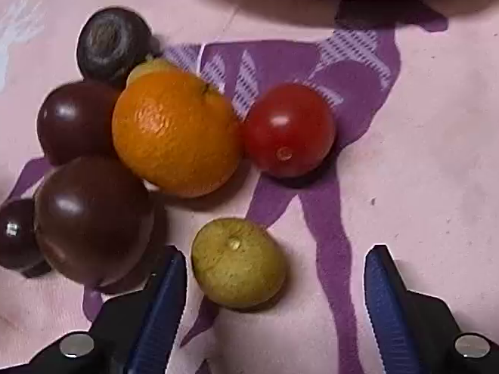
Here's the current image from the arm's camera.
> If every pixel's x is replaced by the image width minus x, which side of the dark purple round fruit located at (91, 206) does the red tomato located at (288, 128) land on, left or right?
Left.
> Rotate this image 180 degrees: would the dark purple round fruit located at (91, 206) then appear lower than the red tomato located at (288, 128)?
No.
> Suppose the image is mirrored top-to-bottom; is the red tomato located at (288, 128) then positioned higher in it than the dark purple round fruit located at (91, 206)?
No.
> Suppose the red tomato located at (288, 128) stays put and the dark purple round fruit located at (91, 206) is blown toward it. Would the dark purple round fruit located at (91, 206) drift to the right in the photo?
Yes.
